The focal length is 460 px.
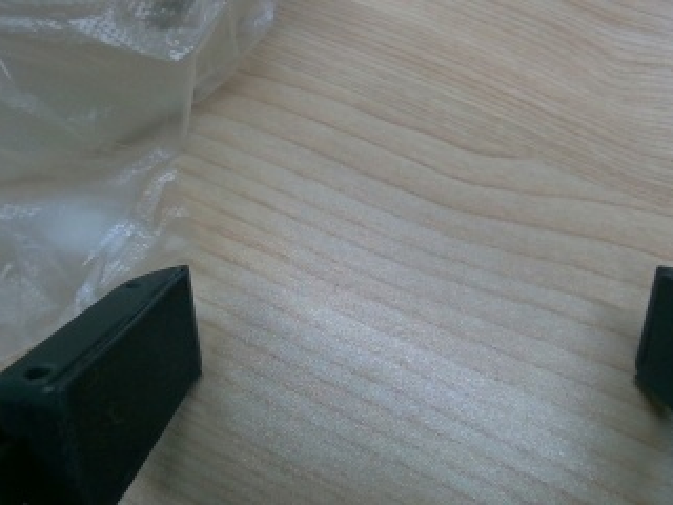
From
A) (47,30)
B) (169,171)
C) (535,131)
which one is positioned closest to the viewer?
(47,30)

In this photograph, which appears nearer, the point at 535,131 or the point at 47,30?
the point at 47,30

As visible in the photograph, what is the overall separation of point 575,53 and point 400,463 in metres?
0.124

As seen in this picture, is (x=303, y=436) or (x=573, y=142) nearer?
(x=303, y=436)

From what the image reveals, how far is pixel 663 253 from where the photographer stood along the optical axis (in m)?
0.103

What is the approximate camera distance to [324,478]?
0.091 metres

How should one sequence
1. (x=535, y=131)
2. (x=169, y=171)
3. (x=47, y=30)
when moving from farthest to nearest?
(x=535, y=131)
(x=169, y=171)
(x=47, y=30)

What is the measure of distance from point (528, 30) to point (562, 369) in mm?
103

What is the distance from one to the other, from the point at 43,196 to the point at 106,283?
0.83 inches

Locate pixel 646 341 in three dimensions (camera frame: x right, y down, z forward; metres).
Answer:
(0.057, 0.016, 0.079)

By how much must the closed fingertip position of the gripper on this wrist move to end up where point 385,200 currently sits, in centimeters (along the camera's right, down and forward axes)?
(-0.6, -1.9, 0.4)

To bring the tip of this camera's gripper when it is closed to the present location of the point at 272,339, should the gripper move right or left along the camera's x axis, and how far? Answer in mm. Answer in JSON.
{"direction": "left", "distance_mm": 33}

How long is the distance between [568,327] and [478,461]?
0.117 feet

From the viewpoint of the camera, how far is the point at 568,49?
0.432 ft

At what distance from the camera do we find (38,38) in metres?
0.079

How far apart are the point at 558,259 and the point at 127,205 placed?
0.098m

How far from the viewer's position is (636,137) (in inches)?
4.60

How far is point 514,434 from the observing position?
0.297 feet

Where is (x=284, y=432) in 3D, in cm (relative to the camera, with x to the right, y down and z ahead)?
(-1.0, 3.7, 9.5)

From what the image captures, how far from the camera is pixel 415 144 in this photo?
0.400 ft

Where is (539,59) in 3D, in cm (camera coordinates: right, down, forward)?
(6.0, -5.7, 13.1)

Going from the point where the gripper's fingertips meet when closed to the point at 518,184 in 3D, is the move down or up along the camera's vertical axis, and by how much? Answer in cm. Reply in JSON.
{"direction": "up", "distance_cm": 2.4}

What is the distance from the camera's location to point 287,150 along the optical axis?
0.408ft

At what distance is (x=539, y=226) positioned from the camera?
10.9 centimetres

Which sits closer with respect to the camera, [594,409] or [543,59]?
[594,409]

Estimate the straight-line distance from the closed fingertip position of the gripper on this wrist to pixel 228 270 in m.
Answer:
0.044
